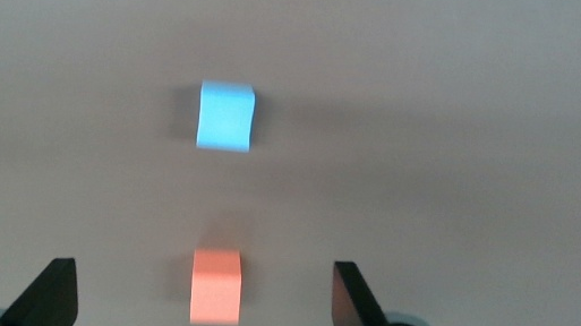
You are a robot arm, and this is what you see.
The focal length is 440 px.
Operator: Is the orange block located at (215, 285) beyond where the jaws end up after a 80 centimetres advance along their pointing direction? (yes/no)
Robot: no
